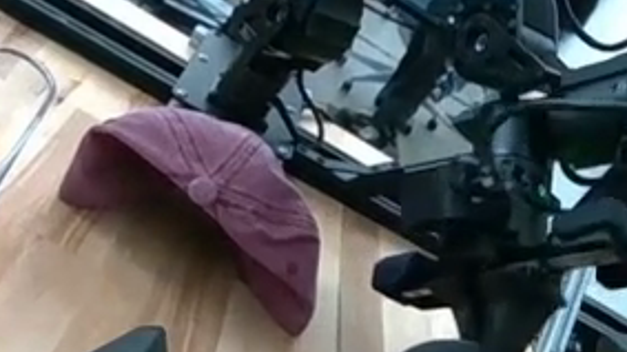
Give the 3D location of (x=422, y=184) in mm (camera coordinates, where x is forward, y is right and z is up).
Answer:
(449, 68, -6)

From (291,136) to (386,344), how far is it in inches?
9.97

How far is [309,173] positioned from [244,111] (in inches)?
3.70

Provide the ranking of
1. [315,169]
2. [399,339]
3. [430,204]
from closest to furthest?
1. [430,204]
2. [399,339]
3. [315,169]

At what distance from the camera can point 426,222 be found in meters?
0.448

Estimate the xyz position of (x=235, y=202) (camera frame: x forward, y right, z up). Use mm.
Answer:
(451, -48, -17)

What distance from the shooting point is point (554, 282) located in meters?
0.442

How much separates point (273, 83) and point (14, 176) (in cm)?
26.7

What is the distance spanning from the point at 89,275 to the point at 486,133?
0.277m

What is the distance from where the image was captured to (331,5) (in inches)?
24.87

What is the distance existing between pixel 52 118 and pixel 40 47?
115 mm

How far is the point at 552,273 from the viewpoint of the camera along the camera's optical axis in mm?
439

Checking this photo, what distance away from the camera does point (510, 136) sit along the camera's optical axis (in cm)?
47.8

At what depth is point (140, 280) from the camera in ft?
1.559

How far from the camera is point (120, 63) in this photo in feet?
2.273

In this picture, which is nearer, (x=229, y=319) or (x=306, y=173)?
(x=229, y=319)

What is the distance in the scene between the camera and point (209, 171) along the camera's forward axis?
0.450 metres

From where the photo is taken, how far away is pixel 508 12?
498mm

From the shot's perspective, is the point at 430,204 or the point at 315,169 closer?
the point at 430,204

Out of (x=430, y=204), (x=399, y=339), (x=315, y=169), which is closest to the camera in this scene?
(x=430, y=204)

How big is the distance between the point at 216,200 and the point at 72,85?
0.257 meters

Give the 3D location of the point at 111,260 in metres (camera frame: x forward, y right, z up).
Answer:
(0.477, -0.133, -0.056)

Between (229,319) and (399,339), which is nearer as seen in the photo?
(229,319)
